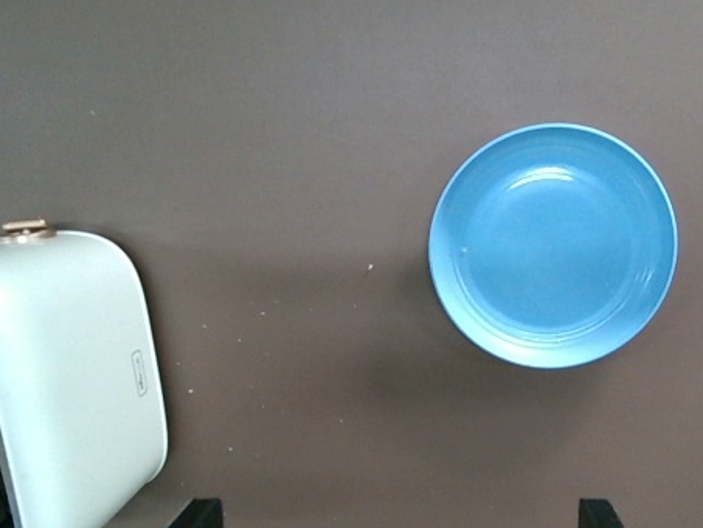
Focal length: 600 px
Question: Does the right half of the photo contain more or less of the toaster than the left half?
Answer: Less

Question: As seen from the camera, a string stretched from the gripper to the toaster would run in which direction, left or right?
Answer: Left

